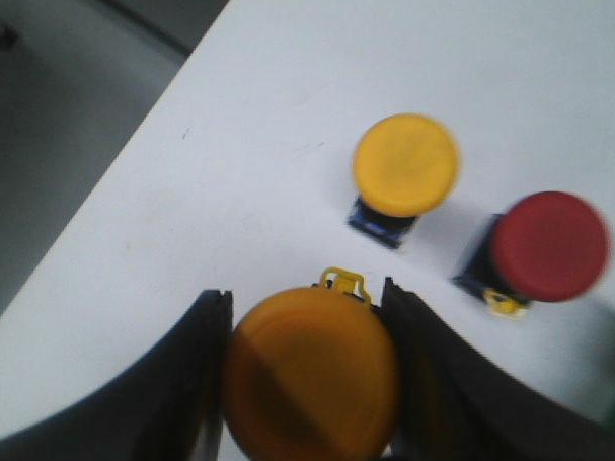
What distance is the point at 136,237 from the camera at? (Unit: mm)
253
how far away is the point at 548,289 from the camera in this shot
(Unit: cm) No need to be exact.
16
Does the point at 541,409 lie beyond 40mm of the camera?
Yep.
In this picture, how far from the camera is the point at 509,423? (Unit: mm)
70
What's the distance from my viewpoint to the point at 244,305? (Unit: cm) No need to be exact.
24
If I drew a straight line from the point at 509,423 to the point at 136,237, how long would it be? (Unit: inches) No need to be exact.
9
